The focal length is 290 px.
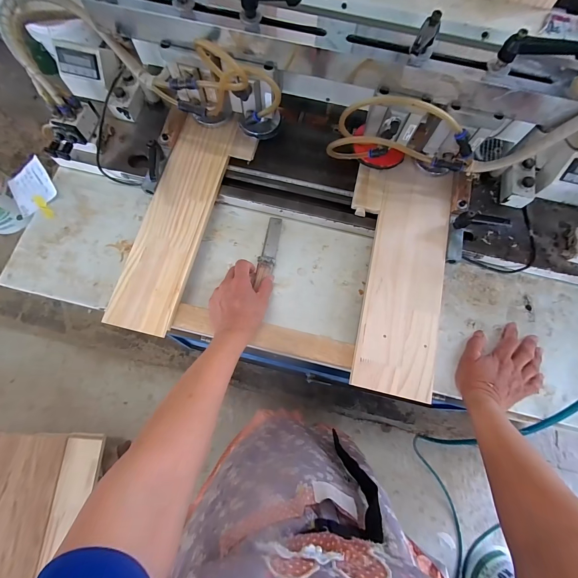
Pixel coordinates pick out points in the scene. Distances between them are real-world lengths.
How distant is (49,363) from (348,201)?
1.314 metres

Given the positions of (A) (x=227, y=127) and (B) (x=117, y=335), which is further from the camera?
(B) (x=117, y=335)

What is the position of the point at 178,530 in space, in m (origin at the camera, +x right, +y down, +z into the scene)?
(-0.090, 0.195, 0.232)

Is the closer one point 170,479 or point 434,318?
point 170,479

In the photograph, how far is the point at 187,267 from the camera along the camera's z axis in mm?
467

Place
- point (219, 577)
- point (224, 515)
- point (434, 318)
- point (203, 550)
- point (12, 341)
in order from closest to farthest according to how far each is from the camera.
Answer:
point (219, 577)
point (203, 550)
point (224, 515)
point (434, 318)
point (12, 341)

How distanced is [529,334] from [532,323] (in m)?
0.021

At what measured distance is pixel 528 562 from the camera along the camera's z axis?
0.237 metres

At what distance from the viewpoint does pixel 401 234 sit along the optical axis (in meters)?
0.493

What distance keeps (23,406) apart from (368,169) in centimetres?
142.7

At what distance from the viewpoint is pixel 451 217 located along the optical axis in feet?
1.637

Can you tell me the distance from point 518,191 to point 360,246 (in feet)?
0.951

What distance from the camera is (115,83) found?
54.7cm

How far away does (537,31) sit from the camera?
1.270 ft

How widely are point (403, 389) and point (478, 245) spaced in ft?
0.957

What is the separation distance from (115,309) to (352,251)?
0.404 m

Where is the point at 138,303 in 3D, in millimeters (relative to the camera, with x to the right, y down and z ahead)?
(-233, 23, 446)

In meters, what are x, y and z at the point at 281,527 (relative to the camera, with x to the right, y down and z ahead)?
(-0.008, 0.273, 0.329)

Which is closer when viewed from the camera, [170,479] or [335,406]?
[170,479]

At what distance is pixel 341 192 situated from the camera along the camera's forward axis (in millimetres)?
531

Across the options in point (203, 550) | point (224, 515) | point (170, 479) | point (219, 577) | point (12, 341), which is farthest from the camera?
point (12, 341)

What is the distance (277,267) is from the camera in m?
0.507

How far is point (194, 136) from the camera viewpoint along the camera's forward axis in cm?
54.1
